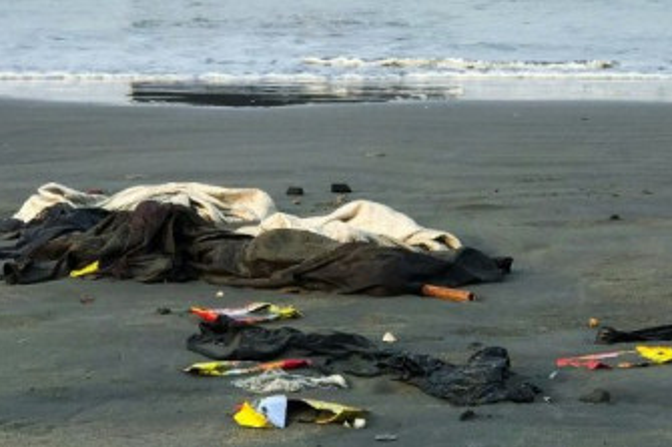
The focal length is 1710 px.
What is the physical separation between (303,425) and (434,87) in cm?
1363

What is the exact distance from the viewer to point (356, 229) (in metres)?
8.45

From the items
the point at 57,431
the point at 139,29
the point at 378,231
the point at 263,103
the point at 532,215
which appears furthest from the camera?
the point at 139,29

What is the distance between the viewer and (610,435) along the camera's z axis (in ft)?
18.2

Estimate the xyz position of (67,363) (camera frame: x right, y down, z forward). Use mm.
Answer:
(-1038, 542, 6613)

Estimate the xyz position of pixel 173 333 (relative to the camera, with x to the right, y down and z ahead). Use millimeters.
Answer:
(-679, 461, 7158)

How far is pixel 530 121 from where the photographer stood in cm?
1492

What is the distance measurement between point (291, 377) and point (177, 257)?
2.24 meters

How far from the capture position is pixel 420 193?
10.9 metres

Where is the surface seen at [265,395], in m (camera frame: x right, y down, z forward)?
(-0.25, 0.61, 6.09)

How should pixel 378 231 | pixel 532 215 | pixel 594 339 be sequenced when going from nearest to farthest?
1. pixel 594 339
2. pixel 378 231
3. pixel 532 215

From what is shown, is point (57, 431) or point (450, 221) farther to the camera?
point (450, 221)

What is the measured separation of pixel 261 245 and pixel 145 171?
12.9 ft

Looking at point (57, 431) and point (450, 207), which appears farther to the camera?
point (450, 207)

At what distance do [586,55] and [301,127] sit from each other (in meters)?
9.69

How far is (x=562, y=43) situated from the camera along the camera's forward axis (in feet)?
83.9

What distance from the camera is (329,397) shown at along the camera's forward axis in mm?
6064

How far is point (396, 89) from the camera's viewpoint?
61.8 feet

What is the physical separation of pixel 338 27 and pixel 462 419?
22839 mm

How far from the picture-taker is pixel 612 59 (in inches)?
896

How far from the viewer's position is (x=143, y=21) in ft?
97.9

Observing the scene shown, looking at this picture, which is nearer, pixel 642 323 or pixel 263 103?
pixel 642 323

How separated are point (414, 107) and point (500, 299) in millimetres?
8538
